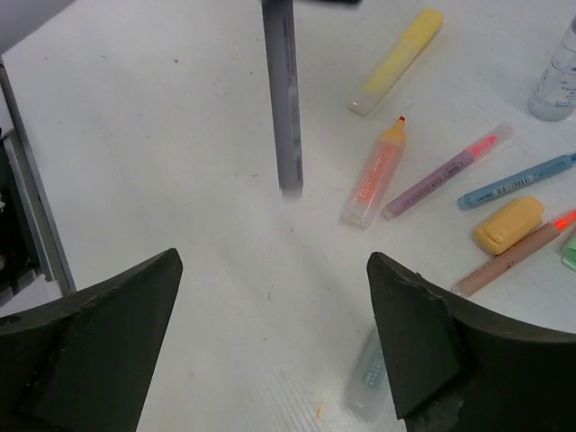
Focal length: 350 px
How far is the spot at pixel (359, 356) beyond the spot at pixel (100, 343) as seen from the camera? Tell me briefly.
16.3 cm, approximately.

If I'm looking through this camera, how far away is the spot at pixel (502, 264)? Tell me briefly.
23.7 cm or so.

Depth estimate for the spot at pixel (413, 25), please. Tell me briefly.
It's roughly 32.0 cm from the lens.

